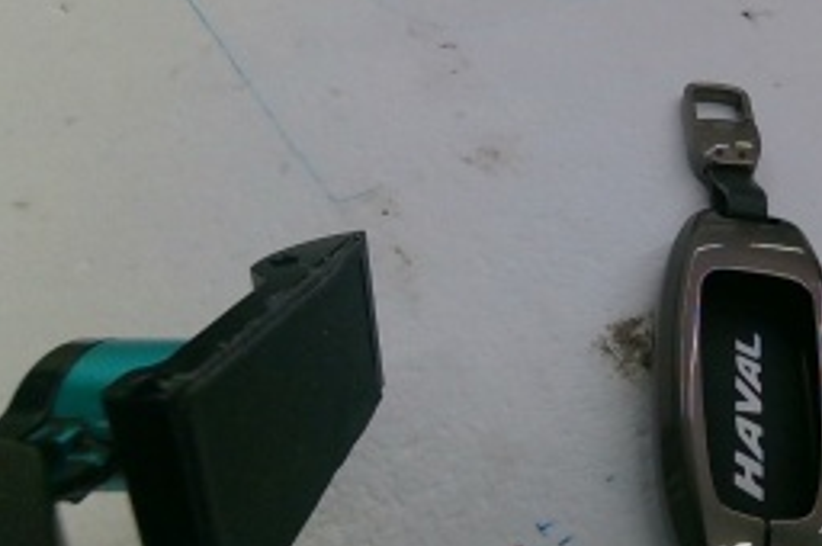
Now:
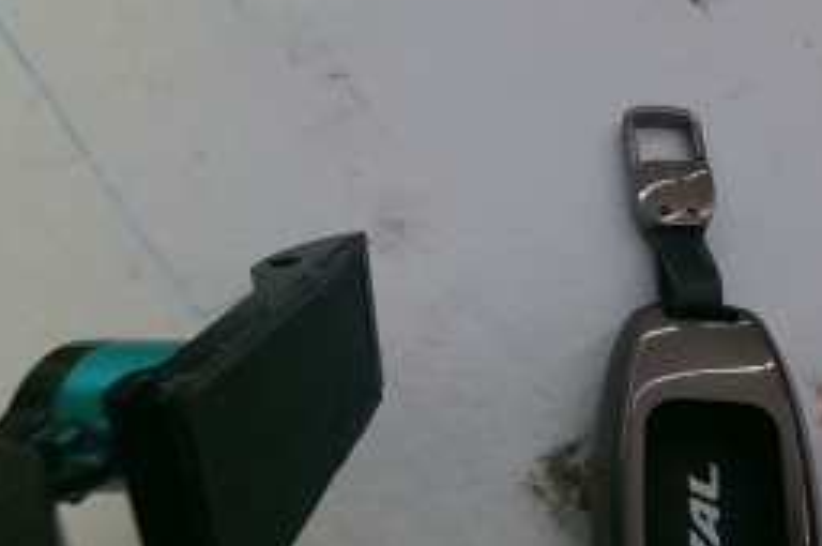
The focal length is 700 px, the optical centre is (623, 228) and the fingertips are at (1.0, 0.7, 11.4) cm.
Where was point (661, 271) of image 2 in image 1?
[715, 196]
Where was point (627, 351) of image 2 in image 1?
[686, 243]
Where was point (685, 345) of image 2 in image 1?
[736, 234]
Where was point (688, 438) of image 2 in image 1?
[735, 312]
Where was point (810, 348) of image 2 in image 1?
out of view
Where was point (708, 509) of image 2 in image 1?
[751, 363]
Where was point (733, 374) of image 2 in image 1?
[776, 255]
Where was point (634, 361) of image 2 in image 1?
[692, 249]
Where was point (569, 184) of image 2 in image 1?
[637, 136]
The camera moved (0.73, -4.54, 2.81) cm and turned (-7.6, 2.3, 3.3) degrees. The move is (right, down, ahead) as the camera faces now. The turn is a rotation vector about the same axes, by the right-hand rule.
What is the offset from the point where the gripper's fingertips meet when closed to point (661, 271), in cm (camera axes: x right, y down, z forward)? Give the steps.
In image 1: (715, 196)
Lens distortion: small
With the camera's turn undone = (715, 196) rotated by (7.6, -2.3, -3.3) degrees = (683, 98)
Parallax in y = 98 − 271 = -173 px
Pixels from centre = 98 − 228 = -130 px
Depth = (focal length × move down − pixels from centre × move ahead) / parallax = (700 × (-4.54) − (-130) × 2.81) / (-173) = (-3178 − (-365.3)) / (-173) = -2812.7 / (-173) = 16.3 cm
Right of the camera = (x − centre x) × depth / focal length = (661 − 623) × 16.3 / 700 = 0.9 cm
Down from the camera = (y − centre y) × depth / focal length = (271 − 228) × 16.3 / 700 = 1.0 cm
From the fingertips = (right, down, depth) − fingertips = (0.9, 1.0, 16.3) − (1.0, 0.7, 11.4) = (-0.1, 0.3, 4.9) cm
Would closing now pinch that exact spot? no
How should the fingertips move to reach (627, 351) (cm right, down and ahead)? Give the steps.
In image 1: (686, 243)
Lens distortion: small
With the camera's turn undone = (686, 243) rotated by (7.6, -2.3, -3.3) degrees = (656, 147)
Parallax in y = 147 − 351 = -204 px
Pixels from centre = 147 − 228 = -81 px
Depth = (focal length × move down − pixels from centre × move ahead) / parallax = (700 × (-4.54) − (-81) × 2.81) / (-204) = (-3178 − (-227.61)) / (-204) = -2950.39 / (-204) = 14.5 cm
Right of the camera = (x − centre x) × depth / focal length = (627 − 623) × 14.5 / 700 = 0.1 cm
Down from the camera = (y − centre y) × depth / focal length = (351 − 228) × 14.5 / 700 = 2.5 cm
From the fingertips = (right, down, depth) − fingertips = (0.1, 2.5, 14.5) − (1.0, 0.7, 11.4) = (-0.9, 1.8, 3.1) cm
Would closing now pinch that exact spot? no
